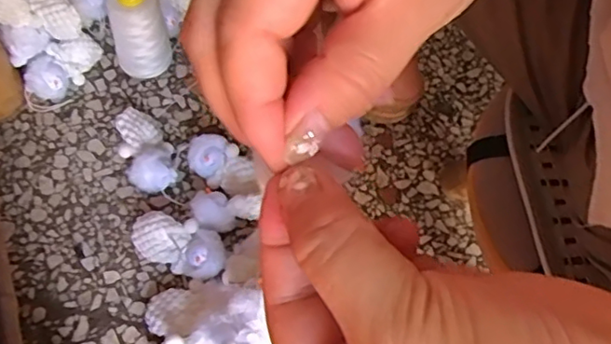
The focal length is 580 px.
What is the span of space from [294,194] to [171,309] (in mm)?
377

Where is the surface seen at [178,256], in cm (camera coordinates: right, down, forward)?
(-11.3, 7.5, 51.3)

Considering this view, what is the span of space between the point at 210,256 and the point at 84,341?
132 mm

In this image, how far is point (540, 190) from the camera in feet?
1.38

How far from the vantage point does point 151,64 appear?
22.86 inches

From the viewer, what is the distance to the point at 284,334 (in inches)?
6.24

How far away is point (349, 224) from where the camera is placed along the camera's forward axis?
0.14m

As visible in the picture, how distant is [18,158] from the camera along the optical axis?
55.5cm

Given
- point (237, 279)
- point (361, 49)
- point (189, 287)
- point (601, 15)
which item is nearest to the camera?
point (361, 49)

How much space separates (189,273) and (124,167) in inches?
5.17

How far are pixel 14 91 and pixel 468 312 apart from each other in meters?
0.54

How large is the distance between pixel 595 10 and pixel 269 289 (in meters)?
0.22

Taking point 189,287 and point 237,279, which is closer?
point 237,279

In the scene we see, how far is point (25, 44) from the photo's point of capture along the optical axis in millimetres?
530

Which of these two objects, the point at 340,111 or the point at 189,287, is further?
the point at 189,287

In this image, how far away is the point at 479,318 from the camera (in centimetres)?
12.3

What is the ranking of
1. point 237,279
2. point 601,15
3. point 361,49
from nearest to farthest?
1. point 361,49
2. point 601,15
3. point 237,279

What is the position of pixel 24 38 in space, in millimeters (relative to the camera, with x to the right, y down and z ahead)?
(-262, -124, 526)

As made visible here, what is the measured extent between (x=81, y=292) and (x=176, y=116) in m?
0.19

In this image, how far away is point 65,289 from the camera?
512 mm

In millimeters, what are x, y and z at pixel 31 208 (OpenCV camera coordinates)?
(-259, 34, 537)

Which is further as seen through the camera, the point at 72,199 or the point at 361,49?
the point at 72,199

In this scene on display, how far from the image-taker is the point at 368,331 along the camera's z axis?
12.8 cm
